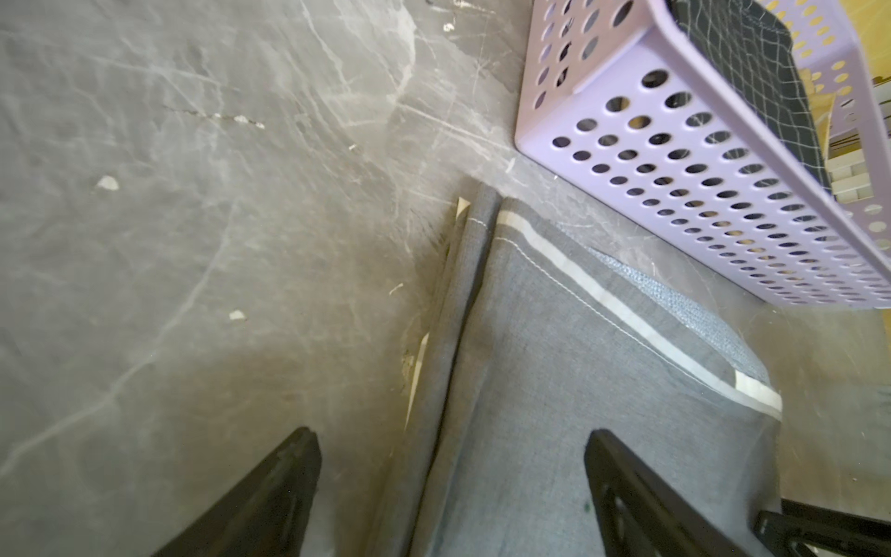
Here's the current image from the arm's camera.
To be level with the basket seen at (675, 158), the gripper must still advance 9.3 centimetres.
With the gripper as reference, the basket seen at (675, 158) sits to the right.
Judging by the wrist camera, the tool tip reaches alignment with the basket seen at (675, 158) by moving up.
